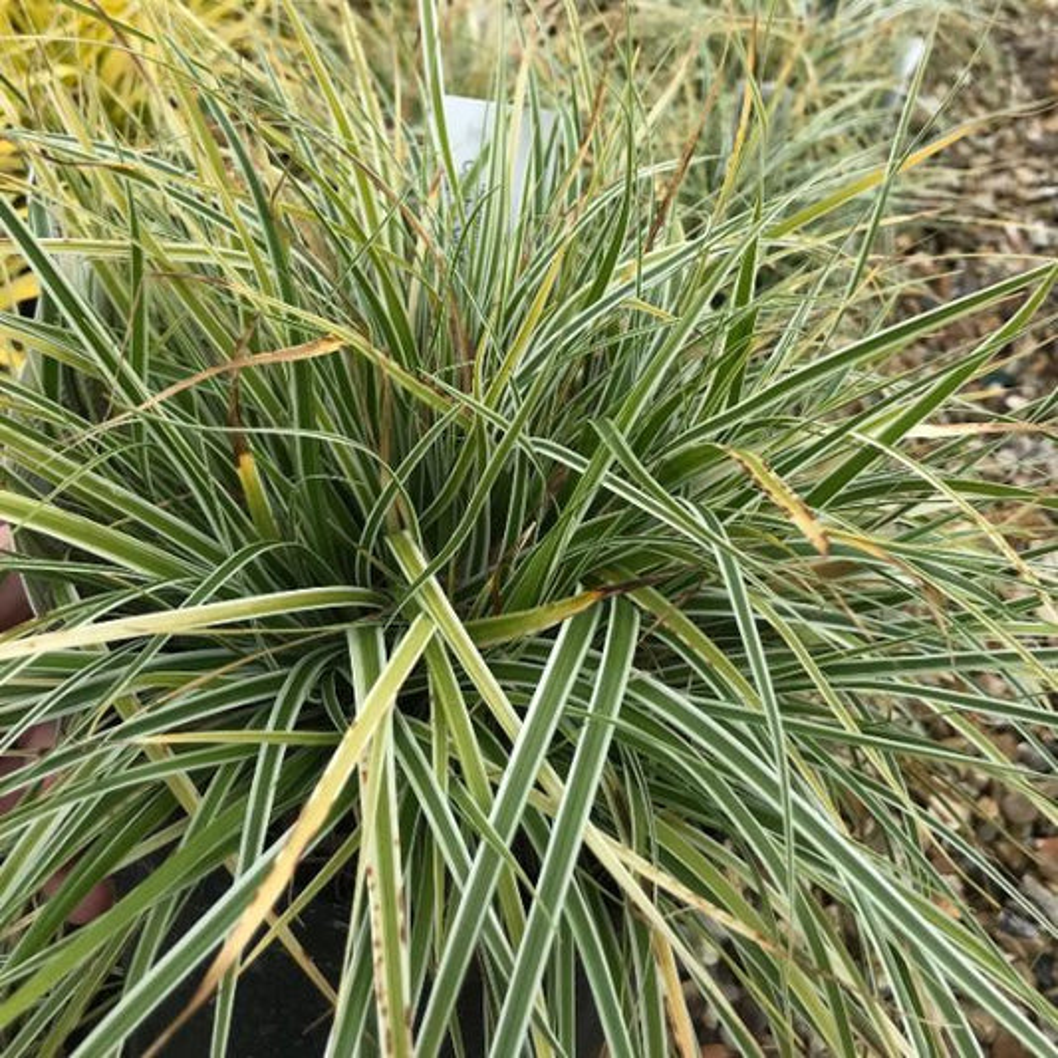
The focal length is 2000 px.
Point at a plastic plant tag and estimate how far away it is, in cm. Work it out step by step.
Location: (479, 137)
Edge pixels: (445, 100), (527, 177)
Apparent size = √((527 - 445)² + (177 - 100)²) = 112 px
True size ≈ 6.1 cm
Distance from the camera = focal length · true size / apparent size = 2000 · 6.1 / 112 = 108.9 cm
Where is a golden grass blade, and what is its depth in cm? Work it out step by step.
Location: (783, 499)
Edge pixels: (737, 449), (828, 552)
Apparent size = √((828 - 737)² + (552 - 449)²) = 137 px
True size ≈ 4.7 cm
Distance from the camera = focal length · true size / apparent size = 2000 · 4.7 / 137 = 68.6 cm
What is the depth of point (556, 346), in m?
0.787
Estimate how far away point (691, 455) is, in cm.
78.3
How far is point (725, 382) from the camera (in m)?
0.795
